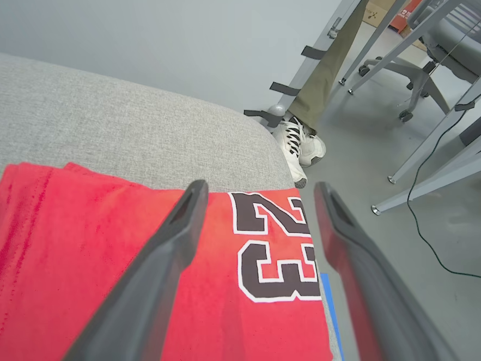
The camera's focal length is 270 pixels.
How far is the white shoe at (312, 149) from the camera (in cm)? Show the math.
Real size ≈ 9.4 cm
Opposite edges: (311, 164), (314, 135)
Apparent size = sqrt((314 - 311)^2 + (164 - 135)^2) = 29 px
Distance = focal length * real size / apparent size = 270 * 9.4 / 29 = 87.5 cm
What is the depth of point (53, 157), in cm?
21.1
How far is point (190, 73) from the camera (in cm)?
53.0
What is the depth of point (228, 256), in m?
0.19
